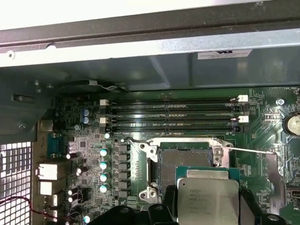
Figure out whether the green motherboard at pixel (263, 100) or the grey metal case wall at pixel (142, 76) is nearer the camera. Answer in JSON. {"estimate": "grey metal case wall"}
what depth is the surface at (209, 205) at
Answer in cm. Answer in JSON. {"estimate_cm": 14.7}
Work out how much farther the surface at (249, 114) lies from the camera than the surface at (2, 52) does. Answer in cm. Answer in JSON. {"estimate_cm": 11.2}
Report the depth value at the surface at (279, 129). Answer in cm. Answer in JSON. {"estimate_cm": 21.2}
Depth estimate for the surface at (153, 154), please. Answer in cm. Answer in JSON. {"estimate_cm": 23.1}
